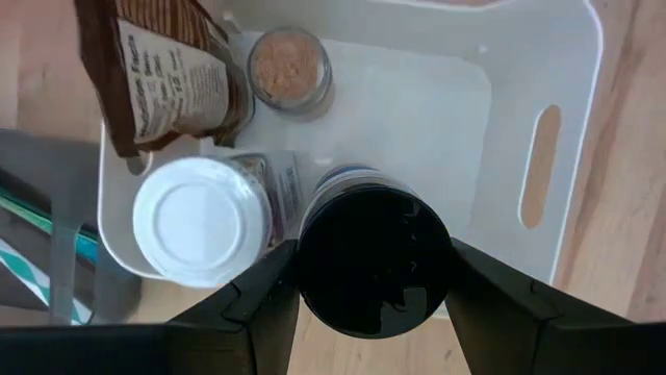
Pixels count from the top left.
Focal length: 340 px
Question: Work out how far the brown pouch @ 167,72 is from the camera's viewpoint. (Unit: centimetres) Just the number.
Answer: 12.3

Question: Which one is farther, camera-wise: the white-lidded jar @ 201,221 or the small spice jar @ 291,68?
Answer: small spice jar

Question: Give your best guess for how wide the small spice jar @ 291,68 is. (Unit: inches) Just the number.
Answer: 1.5

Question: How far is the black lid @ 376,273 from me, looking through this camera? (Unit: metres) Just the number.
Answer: 0.091

